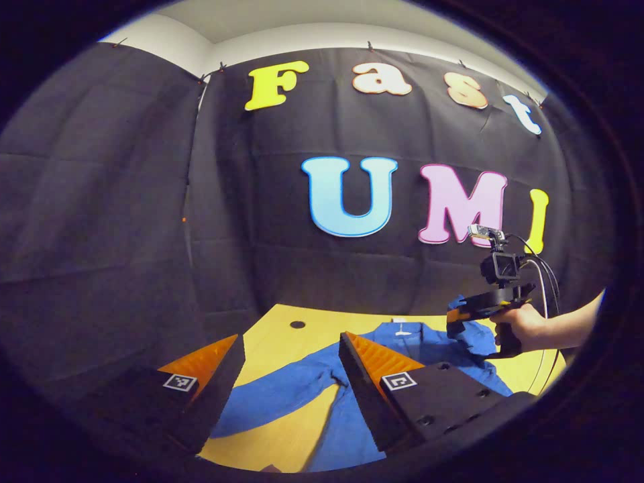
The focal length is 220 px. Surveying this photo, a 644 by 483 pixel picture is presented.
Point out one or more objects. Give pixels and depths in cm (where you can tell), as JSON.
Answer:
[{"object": "jacket", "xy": [351, 408]}, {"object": "table", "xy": [271, 336], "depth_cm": 60.8}]

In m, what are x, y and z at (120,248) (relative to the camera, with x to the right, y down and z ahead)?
(-0.679, 0.022, 0.489)

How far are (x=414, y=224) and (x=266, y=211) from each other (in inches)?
21.84

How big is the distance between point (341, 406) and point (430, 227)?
2.171 feet

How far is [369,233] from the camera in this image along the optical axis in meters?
0.741

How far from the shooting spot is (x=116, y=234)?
0.472 meters

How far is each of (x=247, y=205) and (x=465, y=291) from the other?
0.971 metres

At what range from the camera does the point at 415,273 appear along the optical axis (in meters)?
0.745

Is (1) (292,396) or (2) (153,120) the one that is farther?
(2) (153,120)

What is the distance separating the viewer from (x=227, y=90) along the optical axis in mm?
707

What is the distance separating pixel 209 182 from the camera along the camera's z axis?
2.608 ft

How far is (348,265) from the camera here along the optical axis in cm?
78.9

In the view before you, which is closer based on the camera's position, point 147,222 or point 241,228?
point 147,222

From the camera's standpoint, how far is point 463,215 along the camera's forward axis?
25.41 inches

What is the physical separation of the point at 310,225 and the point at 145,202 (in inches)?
25.43

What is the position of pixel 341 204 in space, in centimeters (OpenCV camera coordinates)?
(7.1, -14.5, 74.0)

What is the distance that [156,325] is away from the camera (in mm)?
598

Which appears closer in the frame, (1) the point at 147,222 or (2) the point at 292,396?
(2) the point at 292,396
